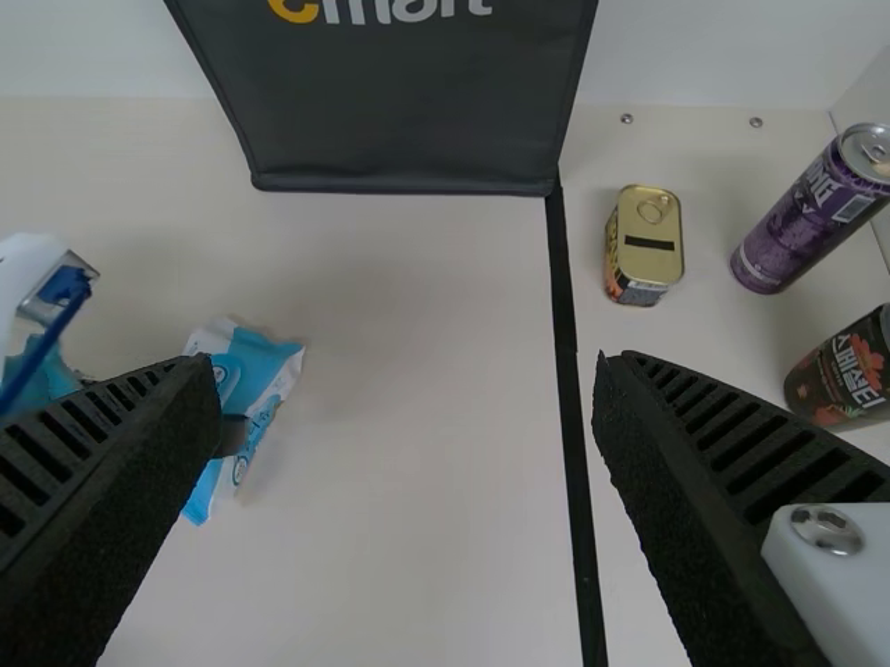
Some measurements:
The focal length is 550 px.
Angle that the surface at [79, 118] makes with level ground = 0 degrees
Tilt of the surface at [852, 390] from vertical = 2 degrees
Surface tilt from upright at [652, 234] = 87 degrees
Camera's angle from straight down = 25 degrees
